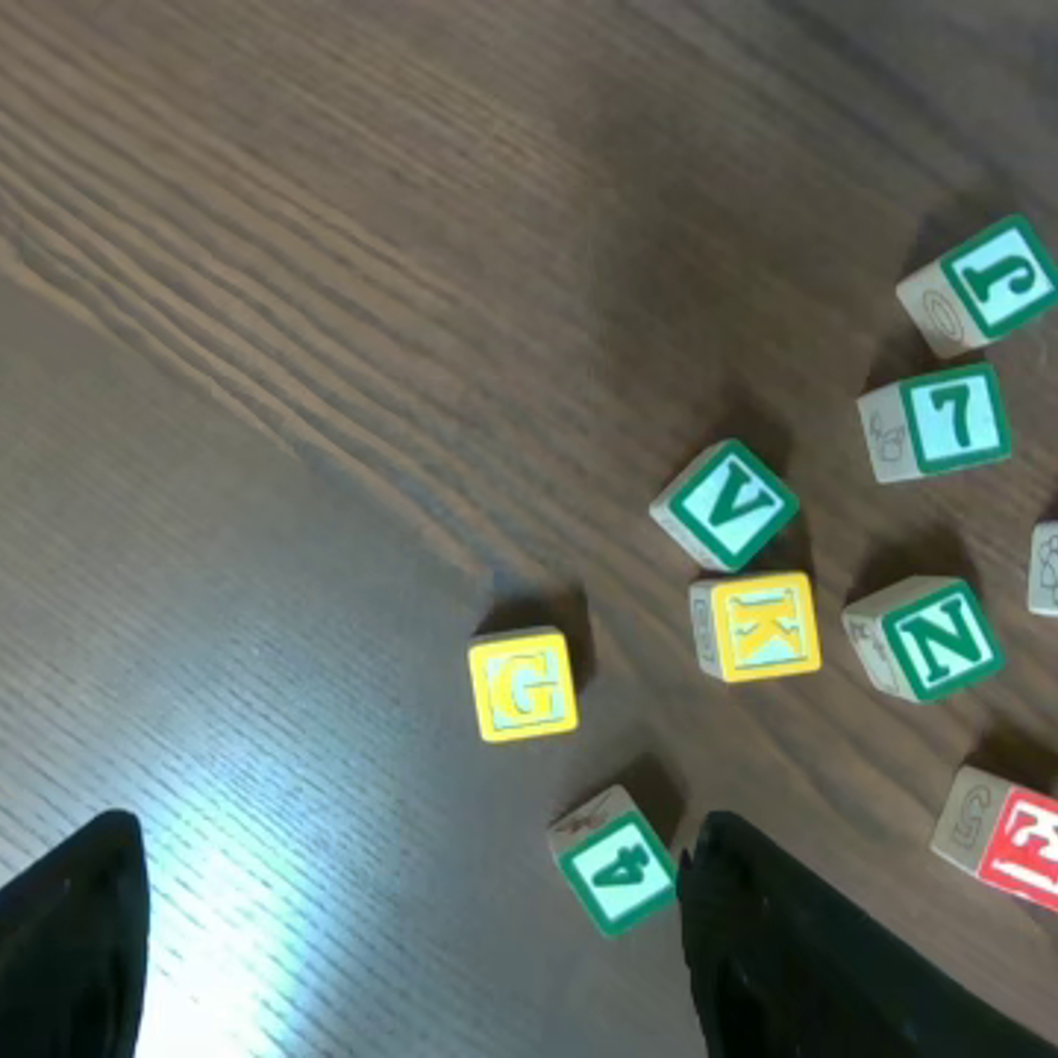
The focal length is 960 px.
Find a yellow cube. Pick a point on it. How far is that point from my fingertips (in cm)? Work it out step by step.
Where the fingertips would meet: pixel (396, 868), depth ≈ 9.5 cm
Yellow cube: pixel (521, 659), depth ≈ 29.4 cm
Forward = object depth - fingertip depth = 29.4 - 9.5 = 19.9 cm
Right of the fingertips ≈ 3.6 cm
Down from the fingertips ≈ 0.6 cm
Distance = √(forward² + right² + down²) = √(19.9² + 3.6² + 0.6²) = 20.2 cm
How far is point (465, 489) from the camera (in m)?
0.327
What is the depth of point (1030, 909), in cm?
31.2
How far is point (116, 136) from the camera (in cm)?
33.7
